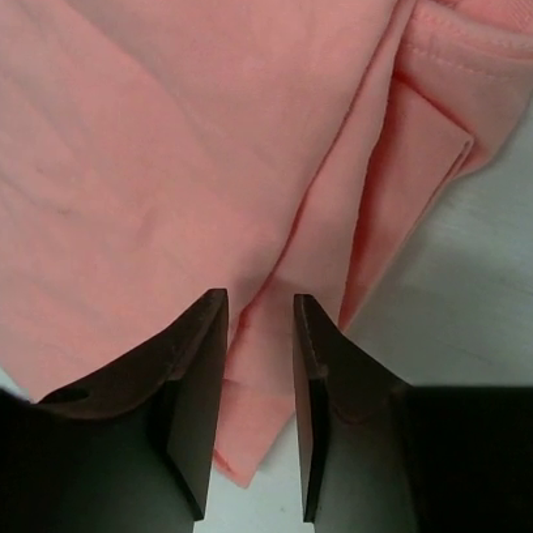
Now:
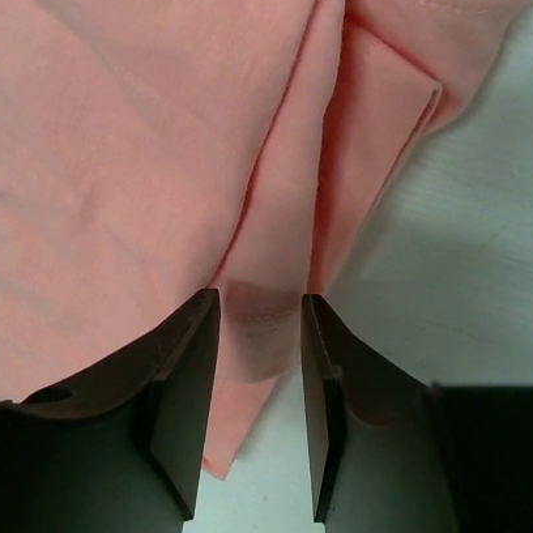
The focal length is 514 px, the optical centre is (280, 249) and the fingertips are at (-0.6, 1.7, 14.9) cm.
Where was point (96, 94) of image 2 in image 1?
[162, 129]
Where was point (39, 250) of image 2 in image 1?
[95, 263]
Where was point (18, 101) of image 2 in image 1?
[89, 130]
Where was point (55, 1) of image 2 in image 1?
[139, 50]
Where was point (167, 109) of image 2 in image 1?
[230, 146]
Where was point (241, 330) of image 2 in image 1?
[279, 346]
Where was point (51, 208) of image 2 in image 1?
[111, 226]
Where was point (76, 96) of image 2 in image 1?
[147, 130]
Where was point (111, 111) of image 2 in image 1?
[175, 144]
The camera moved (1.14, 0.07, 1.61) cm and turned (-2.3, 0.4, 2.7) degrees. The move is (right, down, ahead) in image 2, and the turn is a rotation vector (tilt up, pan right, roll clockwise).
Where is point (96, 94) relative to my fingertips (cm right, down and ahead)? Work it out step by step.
In image 1: (162, 129)
Lens distortion: small
Corrected for the turn = (162, 129) rotated by (2.3, -0.4, -2.7) degrees = (151, 113)
Disparity in x = 151 - 96 = 55 px
Pixels from centre = 151 - 280 = -129 px
Depth = (focal length × move right - pixels from centre × move ahead) / disparity = (514 × 1.14 - (-129) × 1.61) / 55 = (585.96 - (-207.69)) / 55 = 793.65 / 55 = 14.4 cm
Right of the camera = (x - centre x) × depth / focal length = (96 - 280) × 14.4 / 514 = -5.2 cm
Down from the camera = (y - centre y) × depth / focal length = (94 - 249) × 14.4 / 514 = -4.3 cm
Offset = (right, down, depth) - fingertips = (-5.2, -4.3, 14.4) - (-0.6, 1.7, 14.9) = (-4.6, -6.0, -0.5) cm
Between the fingers? no
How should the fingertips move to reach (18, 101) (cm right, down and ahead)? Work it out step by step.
In image 1: (89, 130)
Lens distortion: small
Corrected for the turn = (89, 130) rotated by (2.3, -0.4, -2.7) degrees = (77, 117)
Disparity in x = 77 - 18 = 59 px
Pixels from centre = 77 - 280 = -203 px
Depth = (focal length × move right - pixels from centre × move ahead) / disparity = (514 × 1.14 - (-203) × 1.61) / 59 = (585.96 - (-326.83)) / 59 = 912.79 / 59 = 15.5 cm
Right of the camera = (x - centre x) × depth / focal length = (18 - 280) × 15.5 / 514 = -7.9 cm
Down from the camera = (y - centre y) × depth / focal length = (101 - 249) × 15.5 / 514 = -4.5 cm
Offset = (right, down, depth) - fingertips = (-7.9, -4.5, 15.5) - (-0.6, 1.7, 14.9) = (-7.3, -6.2, 0.6) cm
Between the fingers? no
